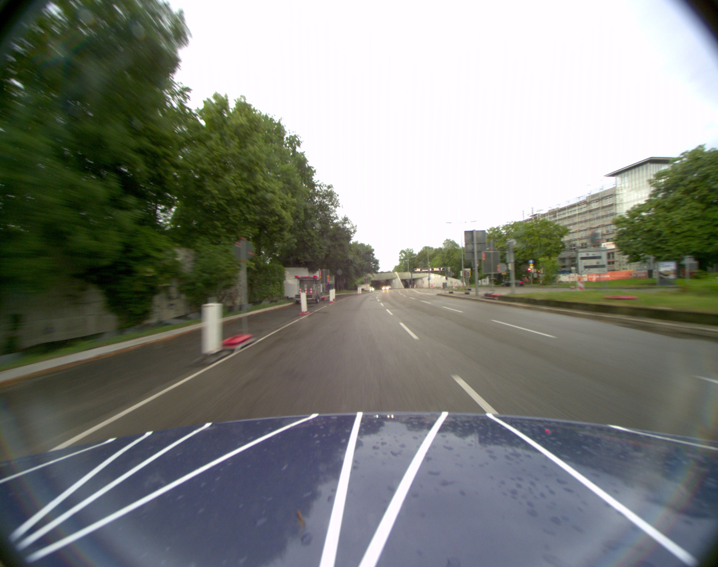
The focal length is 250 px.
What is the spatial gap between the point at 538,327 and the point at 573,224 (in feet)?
238

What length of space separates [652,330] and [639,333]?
0.34 meters

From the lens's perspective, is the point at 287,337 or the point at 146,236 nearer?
the point at 287,337

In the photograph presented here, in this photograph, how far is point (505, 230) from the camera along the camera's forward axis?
61078mm

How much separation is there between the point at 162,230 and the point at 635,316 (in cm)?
2124

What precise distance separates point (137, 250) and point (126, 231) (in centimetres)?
127

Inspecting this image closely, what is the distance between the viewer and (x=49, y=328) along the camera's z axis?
30.2 ft

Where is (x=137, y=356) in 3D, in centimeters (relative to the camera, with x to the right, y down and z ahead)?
(-595, 187, 673)

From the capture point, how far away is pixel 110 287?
10.6 meters

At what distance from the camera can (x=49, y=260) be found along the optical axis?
8009 millimetres

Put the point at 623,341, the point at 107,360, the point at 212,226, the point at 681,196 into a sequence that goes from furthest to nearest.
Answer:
the point at 681,196
the point at 212,226
the point at 623,341
the point at 107,360

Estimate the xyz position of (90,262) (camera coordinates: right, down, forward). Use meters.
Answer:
(-9.65, -0.87, 9.00)

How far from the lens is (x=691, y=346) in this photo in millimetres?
6495

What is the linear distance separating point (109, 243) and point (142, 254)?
164 centimetres

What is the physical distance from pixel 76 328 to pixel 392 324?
12608 millimetres

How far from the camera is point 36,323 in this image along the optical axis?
29.2 ft

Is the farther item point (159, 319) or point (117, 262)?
point (159, 319)

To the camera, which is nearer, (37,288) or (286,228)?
(37,288)

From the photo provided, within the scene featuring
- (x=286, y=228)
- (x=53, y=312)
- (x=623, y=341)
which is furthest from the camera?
(x=286, y=228)

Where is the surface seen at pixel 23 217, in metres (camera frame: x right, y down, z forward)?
(-9.58, -1.96, 7.18)

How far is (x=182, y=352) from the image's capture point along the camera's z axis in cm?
701

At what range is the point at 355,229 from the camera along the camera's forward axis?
40.4 meters

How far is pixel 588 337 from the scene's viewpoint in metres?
7.44
